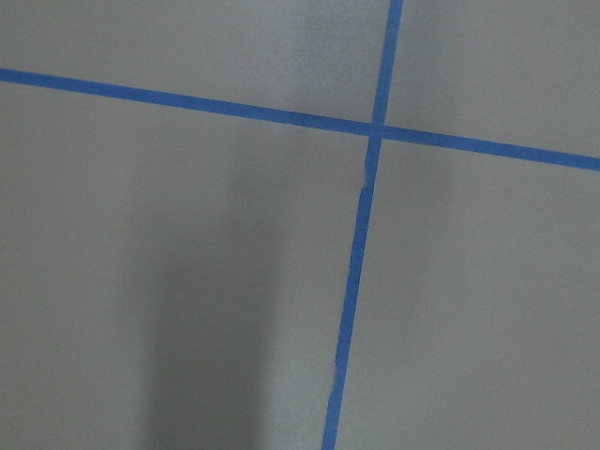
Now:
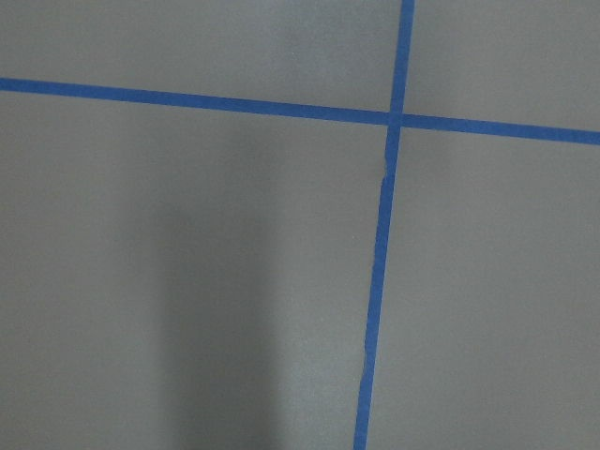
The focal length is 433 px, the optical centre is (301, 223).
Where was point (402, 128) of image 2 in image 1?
[383, 140]
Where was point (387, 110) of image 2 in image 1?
[369, 121]
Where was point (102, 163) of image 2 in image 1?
[79, 157]
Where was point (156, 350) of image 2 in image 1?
[117, 352]
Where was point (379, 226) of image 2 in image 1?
[355, 236]
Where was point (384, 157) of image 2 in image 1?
[364, 167]
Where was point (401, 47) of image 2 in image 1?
[386, 61]
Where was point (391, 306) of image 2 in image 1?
[364, 319]
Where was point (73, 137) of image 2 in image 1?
[52, 129]
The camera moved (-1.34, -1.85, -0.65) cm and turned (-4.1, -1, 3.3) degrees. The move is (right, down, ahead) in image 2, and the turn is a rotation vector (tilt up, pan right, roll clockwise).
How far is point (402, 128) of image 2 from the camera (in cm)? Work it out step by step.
Same point in image 1: (383, 140)
Lens distortion: small
With the camera's turn undone = (383, 140) rotated by (4.1, 1, -3.3) degrees = (386, 102)
Parallax in y = 102 − 128 = -26 px
Pixels from centre = 102 − 223 = -121 px
Depth = (focal length × move down − pixels from centre × move ahead) ÷ parallax = (433 × (-1.85) − (-121) × (-0.65)) ÷ (-26) = (-801.05 − 78.65) ÷ (-26) = -879.7 ÷ (-26) = 33.8 cm
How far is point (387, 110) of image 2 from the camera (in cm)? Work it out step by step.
Same point in image 1: (369, 121)
Lens distortion: small
With the camera's turn undone = (369, 121) rotated by (4.1, 1, -3.3) degrees = (371, 83)
Parallax in y = 83 − 110 = -27 px
Pixels from centre = 83 − 223 = -140 px
Depth = (focal length × move down − pixels from centre × move ahead) ÷ parallax = (433 × (-1.85) − (-140) × (-0.65)) ÷ (-27) = (-801.05 − 91) ÷ (-27) = -892.05 ÷ (-27) = 33.0 cm
